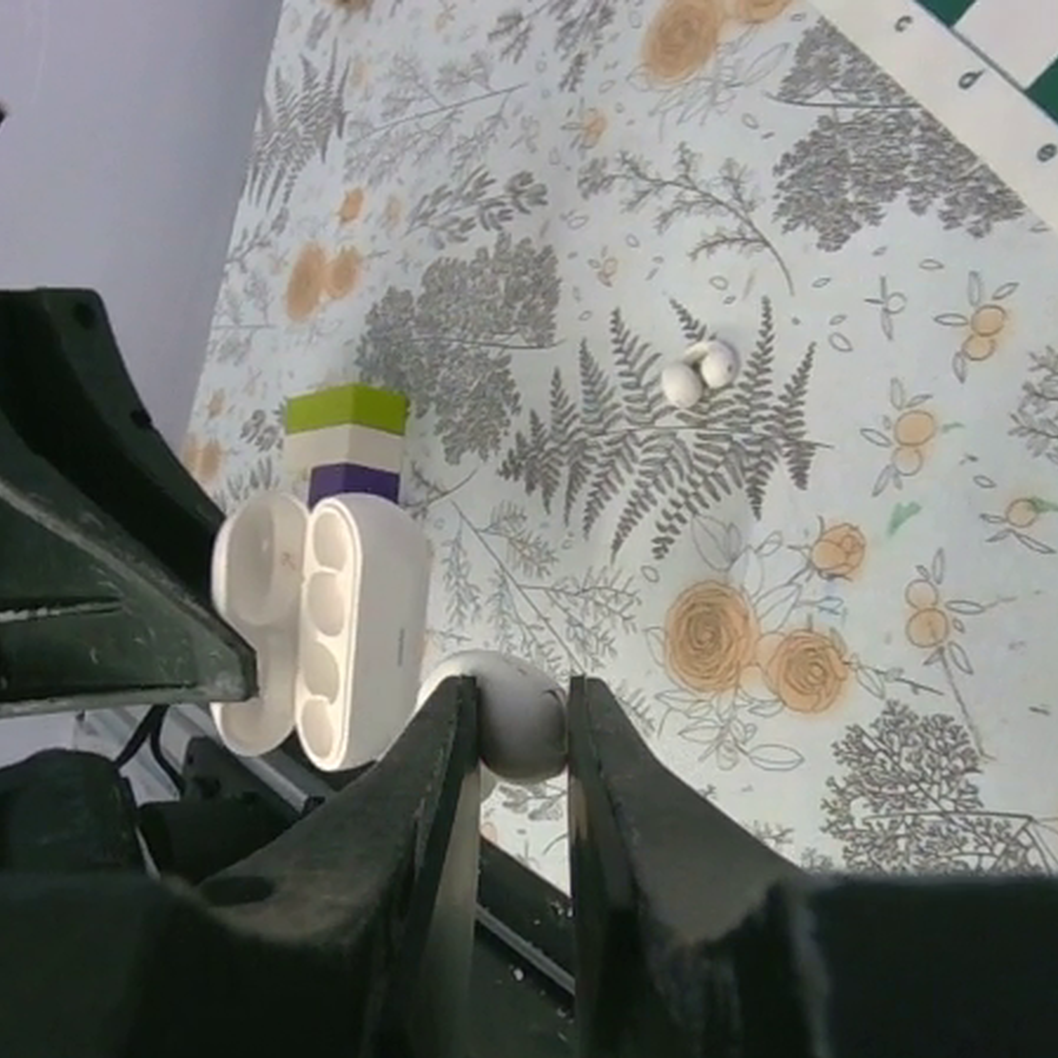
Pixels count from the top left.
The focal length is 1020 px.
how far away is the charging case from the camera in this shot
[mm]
about 234mm
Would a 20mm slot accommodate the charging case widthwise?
no
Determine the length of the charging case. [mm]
about 63mm
